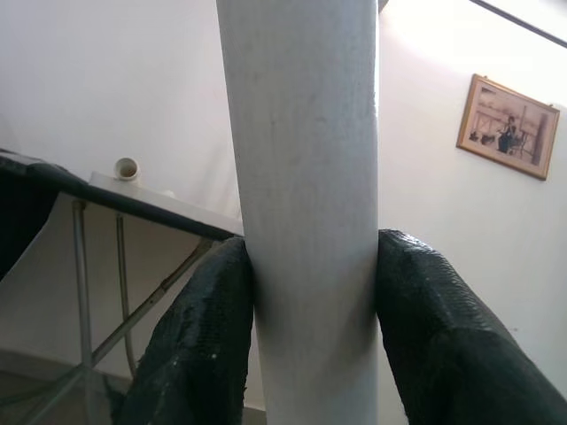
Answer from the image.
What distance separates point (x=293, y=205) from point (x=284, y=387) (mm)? 50 millimetres.
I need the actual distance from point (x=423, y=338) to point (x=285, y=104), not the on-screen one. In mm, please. 52 millimetres.
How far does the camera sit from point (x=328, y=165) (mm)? 76 millimetres.
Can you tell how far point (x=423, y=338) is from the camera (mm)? 65 millimetres.
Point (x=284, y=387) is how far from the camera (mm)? 94 millimetres.
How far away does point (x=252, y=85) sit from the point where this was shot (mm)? 75 millimetres.
